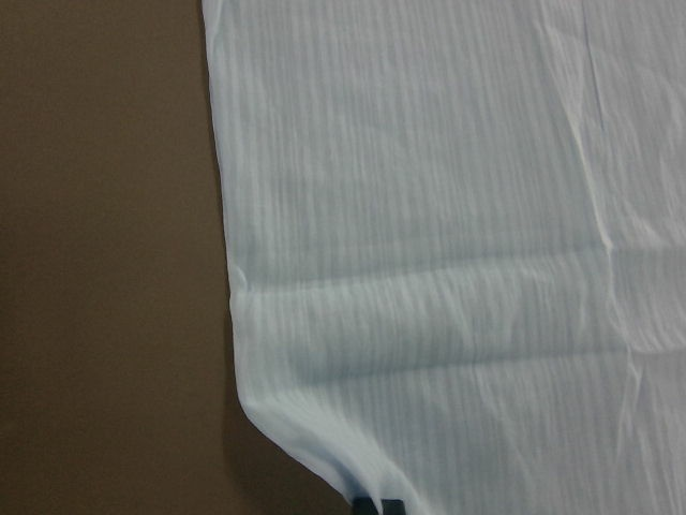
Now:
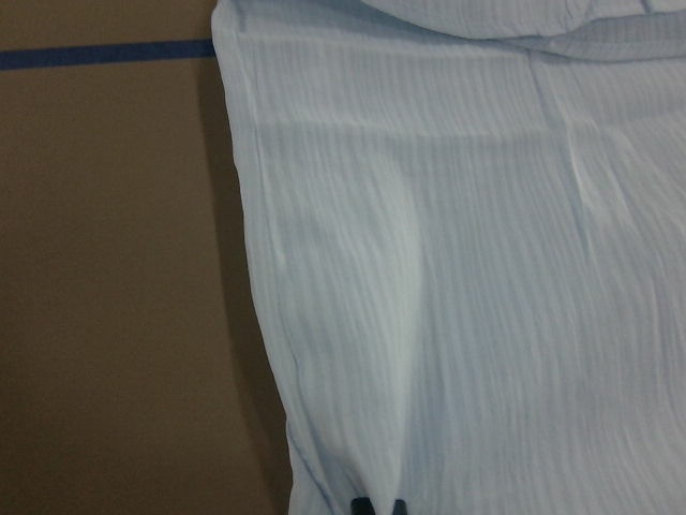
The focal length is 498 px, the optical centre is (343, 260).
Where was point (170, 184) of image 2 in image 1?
out of view
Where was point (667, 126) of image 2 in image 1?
out of view
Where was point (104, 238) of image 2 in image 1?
out of view
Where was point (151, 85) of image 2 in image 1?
out of view
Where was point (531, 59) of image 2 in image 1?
out of view
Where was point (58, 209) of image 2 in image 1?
out of view
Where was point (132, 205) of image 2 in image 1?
out of view
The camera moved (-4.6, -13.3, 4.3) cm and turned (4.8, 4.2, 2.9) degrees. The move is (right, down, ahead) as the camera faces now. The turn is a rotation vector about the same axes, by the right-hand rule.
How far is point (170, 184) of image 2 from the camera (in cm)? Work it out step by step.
Match in image 1: out of view, so can't triangulate
Estimated depth ≈ 20.6 cm
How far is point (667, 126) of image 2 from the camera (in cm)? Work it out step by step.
Match in image 1: out of view, so can't triangulate
Estimated depth ≈ 24.8 cm
